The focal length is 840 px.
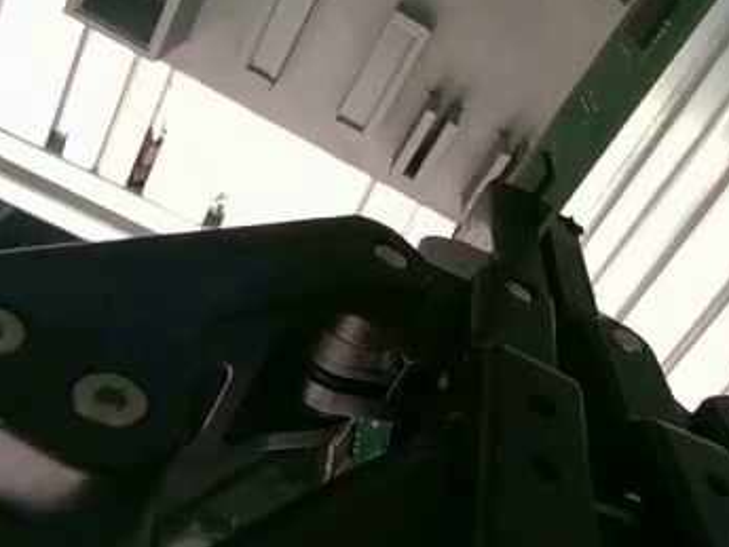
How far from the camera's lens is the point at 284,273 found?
0.106 metres

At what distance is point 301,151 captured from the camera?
0.396 m

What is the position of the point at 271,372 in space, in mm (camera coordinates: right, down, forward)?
(-12, 13, 109)

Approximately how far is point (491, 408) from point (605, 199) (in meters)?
0.317

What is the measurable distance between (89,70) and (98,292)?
33.1 centimetres

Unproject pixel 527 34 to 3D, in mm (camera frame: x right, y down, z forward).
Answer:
(69, -100, 348)

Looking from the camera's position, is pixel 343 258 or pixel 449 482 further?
pixel 343 258

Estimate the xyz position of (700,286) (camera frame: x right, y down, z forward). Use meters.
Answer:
(0.167, 0.006, 0.399)

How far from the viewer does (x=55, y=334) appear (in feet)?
0.271

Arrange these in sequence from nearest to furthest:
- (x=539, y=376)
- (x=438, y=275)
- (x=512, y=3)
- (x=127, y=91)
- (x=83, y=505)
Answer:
(x=83, y=505) → (x=539, y=376) → (x=438, y=275) → (x=512, y=3) → (x=127, y=91)

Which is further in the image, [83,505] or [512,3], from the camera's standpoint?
[512,3]

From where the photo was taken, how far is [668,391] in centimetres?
11.9

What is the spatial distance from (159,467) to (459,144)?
31.3cm

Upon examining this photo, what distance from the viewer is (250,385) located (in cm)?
10.7

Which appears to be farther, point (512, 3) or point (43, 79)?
point (43, 79)

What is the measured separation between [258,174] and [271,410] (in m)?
0.304

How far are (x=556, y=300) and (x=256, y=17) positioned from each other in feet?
0.821

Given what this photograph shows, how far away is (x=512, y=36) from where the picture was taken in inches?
13.72

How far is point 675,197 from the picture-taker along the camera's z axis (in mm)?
380

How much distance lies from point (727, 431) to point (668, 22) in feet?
0.266

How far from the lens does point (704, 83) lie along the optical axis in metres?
0.353

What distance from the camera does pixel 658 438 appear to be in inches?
3.86

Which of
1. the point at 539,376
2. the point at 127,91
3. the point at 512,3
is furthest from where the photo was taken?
the point at 127,91
